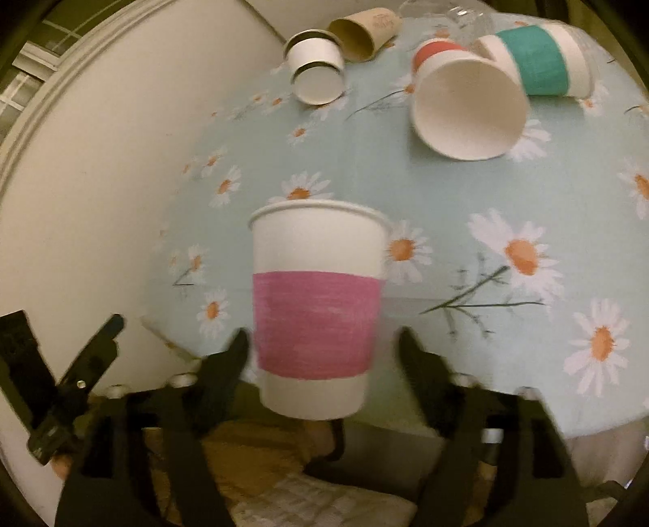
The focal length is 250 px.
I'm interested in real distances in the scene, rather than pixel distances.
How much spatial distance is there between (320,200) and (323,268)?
0.083 feet

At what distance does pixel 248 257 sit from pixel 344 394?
15.8 cm

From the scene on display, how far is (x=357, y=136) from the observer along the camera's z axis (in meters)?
0.192

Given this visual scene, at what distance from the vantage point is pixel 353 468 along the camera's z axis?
469 mm

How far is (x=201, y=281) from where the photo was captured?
0.250 metres

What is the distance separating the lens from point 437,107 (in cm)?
10.8

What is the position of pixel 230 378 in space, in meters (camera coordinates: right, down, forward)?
(-0.033, 0.039, 0.079)

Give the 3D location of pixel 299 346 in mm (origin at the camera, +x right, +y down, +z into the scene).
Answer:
(-8, 30, 92)

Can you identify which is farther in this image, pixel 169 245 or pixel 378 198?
pixel 169 245

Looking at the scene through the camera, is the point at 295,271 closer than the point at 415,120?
Yes

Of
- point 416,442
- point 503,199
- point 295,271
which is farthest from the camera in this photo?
point 416,442

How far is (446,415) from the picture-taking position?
0.060 m

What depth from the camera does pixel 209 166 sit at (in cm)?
33.8

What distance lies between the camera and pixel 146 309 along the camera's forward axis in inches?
13.03

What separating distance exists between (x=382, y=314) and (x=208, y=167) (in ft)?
1.134

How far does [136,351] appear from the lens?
562 mm

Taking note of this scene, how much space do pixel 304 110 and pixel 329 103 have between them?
34 millimetres

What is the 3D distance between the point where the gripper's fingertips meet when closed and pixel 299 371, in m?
0.039

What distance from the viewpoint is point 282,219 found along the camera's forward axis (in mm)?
96

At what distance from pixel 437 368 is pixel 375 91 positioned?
0.247 metres

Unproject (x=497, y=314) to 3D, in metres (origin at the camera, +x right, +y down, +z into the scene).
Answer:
(0.092, 0.024, 0.105)

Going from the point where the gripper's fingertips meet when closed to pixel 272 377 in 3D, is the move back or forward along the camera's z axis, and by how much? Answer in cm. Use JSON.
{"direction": "back", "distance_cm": 3.1}

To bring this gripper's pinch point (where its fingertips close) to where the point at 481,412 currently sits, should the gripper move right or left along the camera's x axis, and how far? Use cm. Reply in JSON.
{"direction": "right", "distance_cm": 4.6}

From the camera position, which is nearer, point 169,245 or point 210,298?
point 210,298

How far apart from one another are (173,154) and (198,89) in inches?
12.23

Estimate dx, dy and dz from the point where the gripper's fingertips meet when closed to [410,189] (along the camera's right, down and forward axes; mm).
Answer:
(58, -90, 24)

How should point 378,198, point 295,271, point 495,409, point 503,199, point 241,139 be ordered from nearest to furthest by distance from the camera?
point 495,409, point 295,271, point 503,199, point 378,198, point 241,139
